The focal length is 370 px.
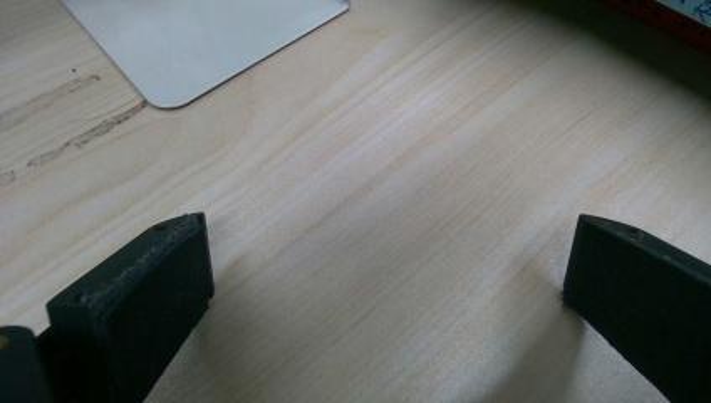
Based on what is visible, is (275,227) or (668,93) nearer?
(275,227)

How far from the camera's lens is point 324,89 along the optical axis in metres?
0.13

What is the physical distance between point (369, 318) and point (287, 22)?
0.12m

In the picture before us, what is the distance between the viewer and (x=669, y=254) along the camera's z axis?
63 millimetres

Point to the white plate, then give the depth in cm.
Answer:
(202, 42), 13.7 cm

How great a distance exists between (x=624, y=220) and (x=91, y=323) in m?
0.13

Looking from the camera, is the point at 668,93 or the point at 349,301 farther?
the point at 668,93

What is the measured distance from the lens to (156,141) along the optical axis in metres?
0.12

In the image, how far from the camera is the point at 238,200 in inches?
4.25

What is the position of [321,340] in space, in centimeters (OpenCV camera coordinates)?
(-0.9, 3.4, 9.0)

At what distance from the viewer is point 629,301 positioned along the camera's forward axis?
6.9 centimetres

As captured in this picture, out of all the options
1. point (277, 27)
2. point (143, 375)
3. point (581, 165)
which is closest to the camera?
point (143, 375)

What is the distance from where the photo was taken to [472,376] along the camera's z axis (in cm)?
8.6

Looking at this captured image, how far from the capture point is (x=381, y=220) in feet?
0.34

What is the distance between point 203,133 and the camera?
0.12 m

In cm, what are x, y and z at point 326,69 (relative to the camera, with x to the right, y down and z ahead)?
(-1.1, -4.8, 13.2)

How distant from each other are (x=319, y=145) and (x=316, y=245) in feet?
0.11

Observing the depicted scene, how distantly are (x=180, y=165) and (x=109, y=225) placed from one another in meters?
0.03
